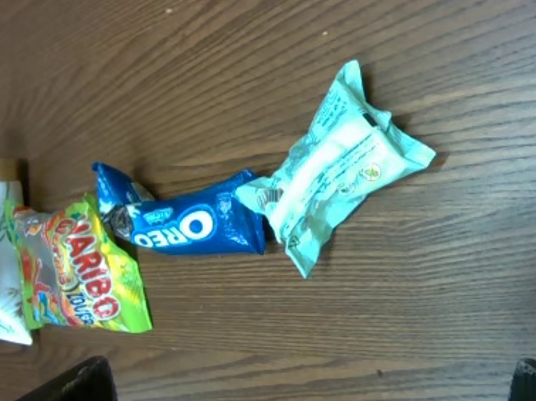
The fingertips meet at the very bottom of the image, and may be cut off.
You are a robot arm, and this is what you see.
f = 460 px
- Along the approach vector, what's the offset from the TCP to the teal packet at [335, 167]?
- 183 mm
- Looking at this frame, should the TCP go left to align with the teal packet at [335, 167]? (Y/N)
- N
